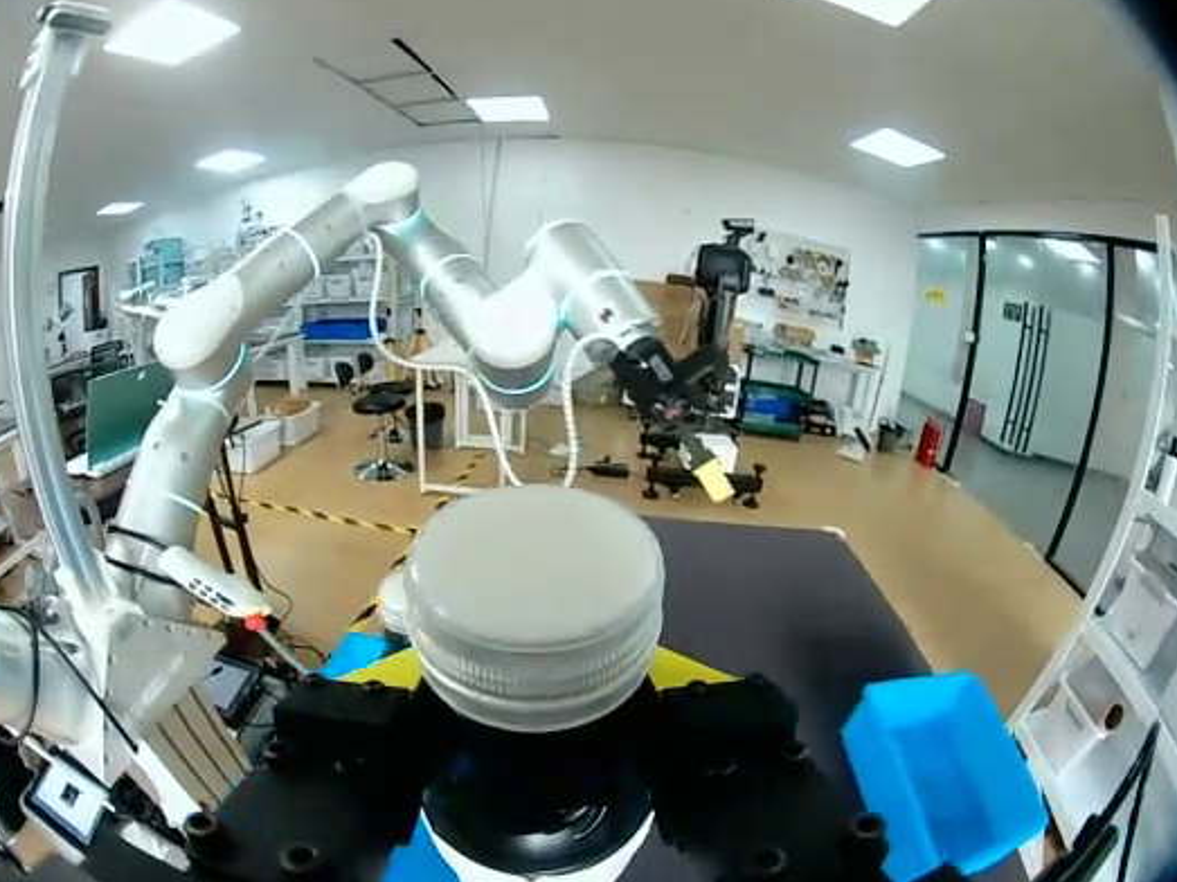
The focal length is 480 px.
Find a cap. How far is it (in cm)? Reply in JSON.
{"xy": [536, 597], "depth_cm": 7.3}
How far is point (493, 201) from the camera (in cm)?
389.3
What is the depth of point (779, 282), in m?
3.95
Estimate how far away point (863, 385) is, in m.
4.13
